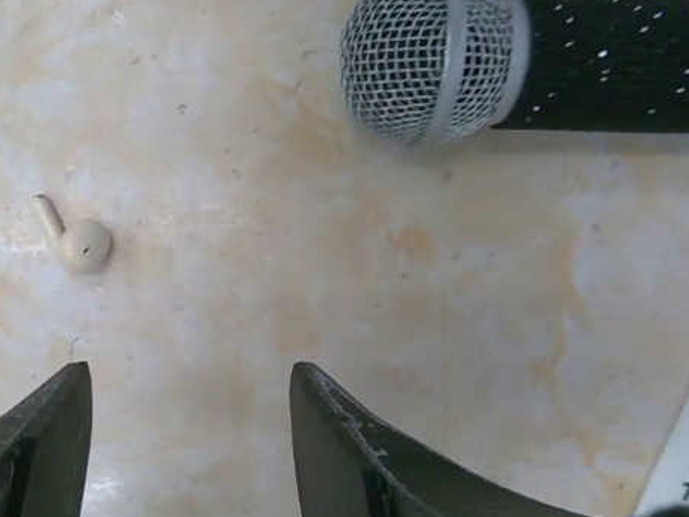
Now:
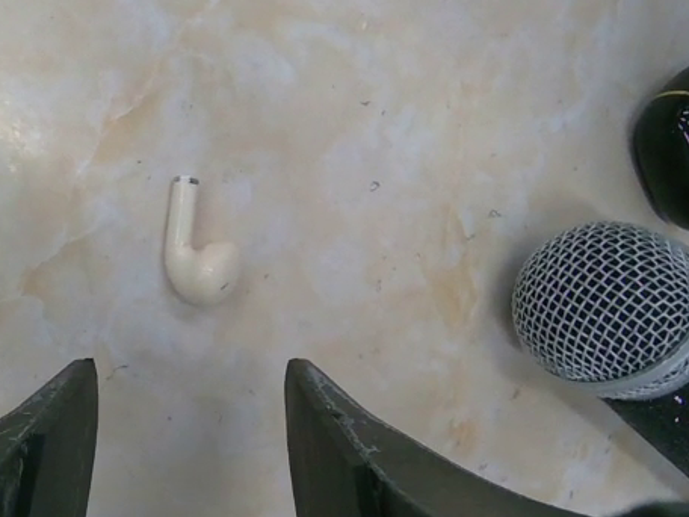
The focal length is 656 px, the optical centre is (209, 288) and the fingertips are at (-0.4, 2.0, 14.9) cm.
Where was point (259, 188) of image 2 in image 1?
[95, 170]
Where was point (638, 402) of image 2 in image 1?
[523, 115]
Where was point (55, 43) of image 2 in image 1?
out of view
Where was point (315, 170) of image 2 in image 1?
[127, 130]
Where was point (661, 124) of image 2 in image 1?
out of view
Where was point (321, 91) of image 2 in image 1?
[97, 78]
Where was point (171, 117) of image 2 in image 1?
[8, 168]
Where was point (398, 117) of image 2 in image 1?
[168, 50]
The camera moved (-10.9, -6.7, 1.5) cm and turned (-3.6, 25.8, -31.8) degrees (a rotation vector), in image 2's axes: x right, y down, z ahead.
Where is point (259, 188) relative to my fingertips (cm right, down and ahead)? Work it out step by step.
In image 1: (95, 170)
Lens distortion: small
With the camera's turn undone = (95, 170) rotated by (3.6, -25.8, 31.8) degrees = (-130, -38)
Parallax in x = -130 - 259 = -389 px
Pixels from centre = -130 - 209 = -339 px
Depth = (focal length × move right - pixels from centre × move ahead) / parallax = (656 × (-10.9) - (-339) × 1.5) / (-389) = (-7150.4 - (-508.5)) / (-389) = -6641.9 / (-389) = 17.1 cm
Right of the camera = (x - centre x) × depth / focal length = (259 - 209) × 17.1 / 656 = 1.3 cm
Down from the camera = (y - centre y) × depth / focal length = (188 - 288) × 17.1 / 656 = -2.6 cm
Offset = (right, down, depth) - fingertips = (1.3, -2.6, 17.1) - (-0.4, 2.0, 14.9) = (1.7, -4.6, 2.2) cm
Between the fingers? no
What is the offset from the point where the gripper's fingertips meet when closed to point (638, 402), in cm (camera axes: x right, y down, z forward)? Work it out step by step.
In image 1: (523, 115)
Lens distortion: small
With the camera's turn undone = (523, 115) rotated by (3.6, -25.8, 31.8) degrees = (269, 192)
Parallax in x = 269 - 638 = -369 px
Pixels from centre = 269 - 209 = 60 px
Depth = (focal length × move right - pixels from centre × move ahead) / parallax = (656 × (-10.9) - 60 × 1.5) / (-369) = (-7150.4 - 90) / (-369) = -7240.4 / (-369) = 19.6 cm
Right of the camera ≈ 13.0 cm
Down from the camera ≈ 3.5 cm
Offset = (right, down, depth) - fingertips = (13.0, 3.5, 19.6) - (-0.4, 2.0, 14.9) = (13.4, 1.5, 4.7) cm
Between the fingers? no
